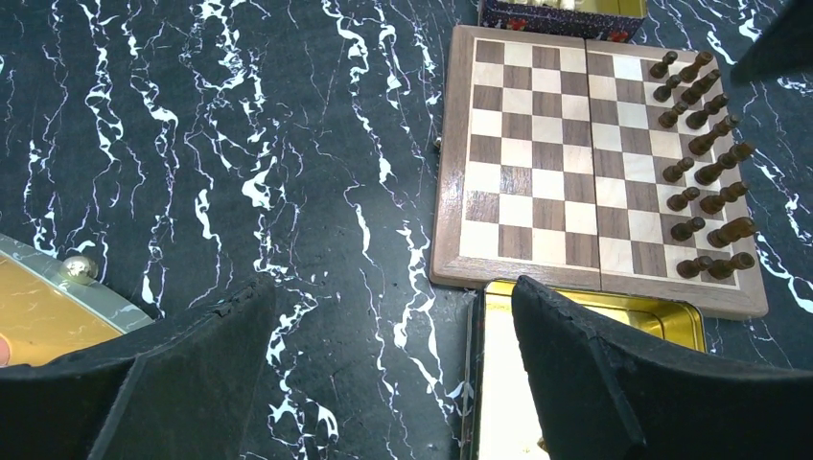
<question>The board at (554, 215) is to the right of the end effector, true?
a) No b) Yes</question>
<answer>b)</answer>
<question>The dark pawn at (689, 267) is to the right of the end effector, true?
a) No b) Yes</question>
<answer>b)</answer>
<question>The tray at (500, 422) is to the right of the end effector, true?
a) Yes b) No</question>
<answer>a)</answer>
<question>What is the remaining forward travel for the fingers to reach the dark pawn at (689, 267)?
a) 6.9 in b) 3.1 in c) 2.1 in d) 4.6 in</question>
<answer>d)</answer>
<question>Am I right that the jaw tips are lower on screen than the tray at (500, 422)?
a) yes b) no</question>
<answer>b)</answer>
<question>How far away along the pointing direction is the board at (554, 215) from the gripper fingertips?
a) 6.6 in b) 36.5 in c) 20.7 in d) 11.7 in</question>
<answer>a)</answer>
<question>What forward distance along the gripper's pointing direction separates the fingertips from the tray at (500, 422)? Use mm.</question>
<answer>13 mm.</answer>
